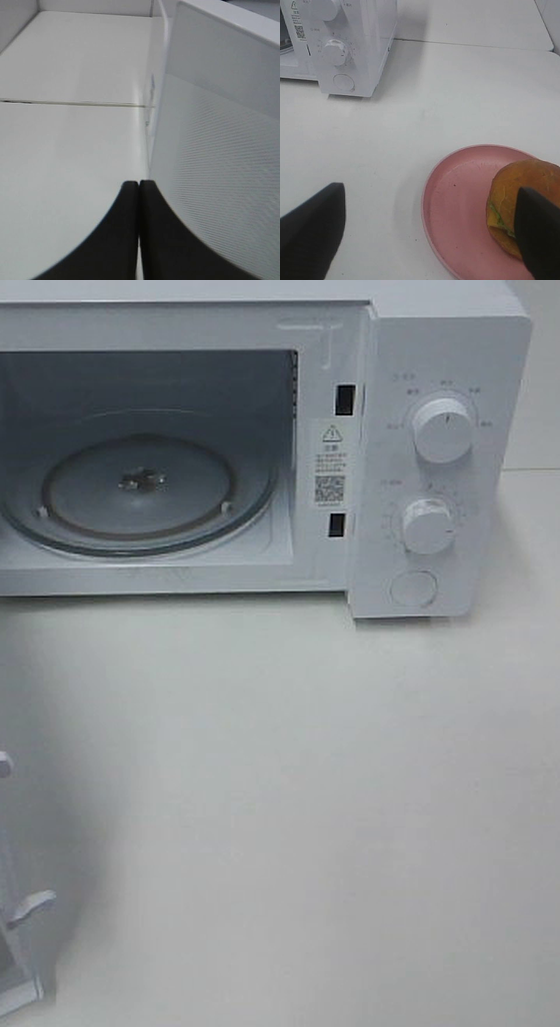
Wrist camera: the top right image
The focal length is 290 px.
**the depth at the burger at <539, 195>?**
It's roughly 115 millimeters from the lens.

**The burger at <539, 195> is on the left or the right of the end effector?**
Looks like right.

